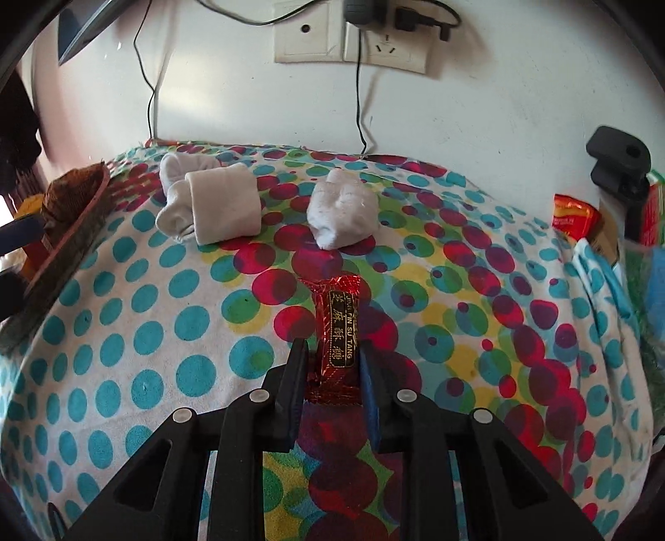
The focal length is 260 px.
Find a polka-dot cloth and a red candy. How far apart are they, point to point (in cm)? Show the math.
Polka-dot cloth: at (481, 308), depth ≈ 14.9 cm
Red candy: at (333, 380), depth ≈ 10.5 cm
Gap across the image ≈ 10.2 cm
Depth gap = 14.9 - 10.5 = 4.4 cm
Total distance = √(gap across the image² + depth gap²) = √(10.2² + 4.4²) = 11.1 cm
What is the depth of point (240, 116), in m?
0.281
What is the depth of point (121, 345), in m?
0.122
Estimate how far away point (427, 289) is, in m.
0.159
